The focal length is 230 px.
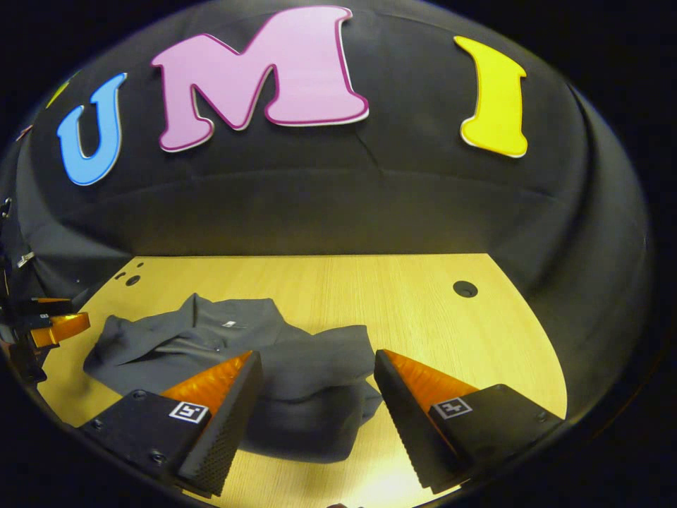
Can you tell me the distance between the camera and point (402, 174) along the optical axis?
0.352 meters

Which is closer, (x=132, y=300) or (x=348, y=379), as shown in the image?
(x=348, y=379)

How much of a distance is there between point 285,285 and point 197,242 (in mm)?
262

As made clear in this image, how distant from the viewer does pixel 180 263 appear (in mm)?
509

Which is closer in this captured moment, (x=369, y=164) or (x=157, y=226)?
(x=369, y=164)

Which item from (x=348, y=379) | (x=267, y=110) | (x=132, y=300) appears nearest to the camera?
(x=348, y=379)

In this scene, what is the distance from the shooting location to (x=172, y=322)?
319mm

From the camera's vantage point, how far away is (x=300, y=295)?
40.8 centimetres

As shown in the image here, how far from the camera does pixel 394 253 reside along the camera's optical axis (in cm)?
49.4

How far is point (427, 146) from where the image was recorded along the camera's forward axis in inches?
12.19

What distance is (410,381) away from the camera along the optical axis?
0.098 meters

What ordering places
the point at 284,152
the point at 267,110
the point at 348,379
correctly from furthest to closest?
1. the point at 284,152
2. the point at 267,110
3. the point at 348,379

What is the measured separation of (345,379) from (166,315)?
0.365m

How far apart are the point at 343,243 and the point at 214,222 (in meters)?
0.284

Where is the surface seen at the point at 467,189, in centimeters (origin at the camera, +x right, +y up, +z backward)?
(24.9, 13.8, -36.4)

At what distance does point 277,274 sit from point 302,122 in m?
0.335

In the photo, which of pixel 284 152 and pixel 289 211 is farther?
pixel 289 211

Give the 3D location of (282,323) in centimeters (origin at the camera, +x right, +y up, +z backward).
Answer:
(-8.9, -12.8, -34.1)

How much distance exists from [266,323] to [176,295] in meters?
0.252

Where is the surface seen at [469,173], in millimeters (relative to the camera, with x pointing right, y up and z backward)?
(243, 164, -339)

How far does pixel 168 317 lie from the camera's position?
0.331 meters

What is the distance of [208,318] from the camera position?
0.344 meters

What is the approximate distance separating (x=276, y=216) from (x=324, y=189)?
0.116 meters
